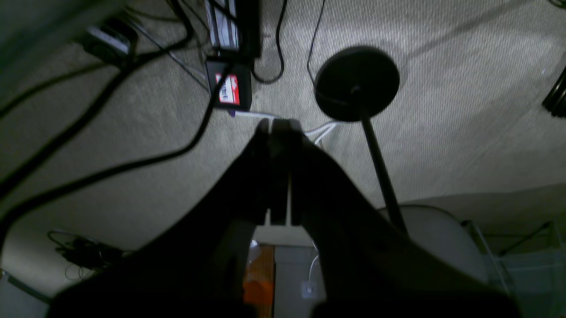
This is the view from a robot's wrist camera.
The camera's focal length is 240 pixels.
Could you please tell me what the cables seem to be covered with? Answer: They seem to be covered with black plastic or rubber.
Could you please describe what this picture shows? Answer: A dark gripper reaches in from the bottom edge over a grey surface scattered with black cables, a round black disc with a stem, and a small dark item bearing a red and white label.
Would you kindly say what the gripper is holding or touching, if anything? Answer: The gripper doesn't appear to be holding anything, though it's hard to tell whether its dark tip touches the white wire near it.
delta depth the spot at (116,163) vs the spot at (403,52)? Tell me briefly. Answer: 33.3 centimeters farther.
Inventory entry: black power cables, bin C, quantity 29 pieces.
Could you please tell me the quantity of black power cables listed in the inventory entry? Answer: The entry lists 29 pieces.
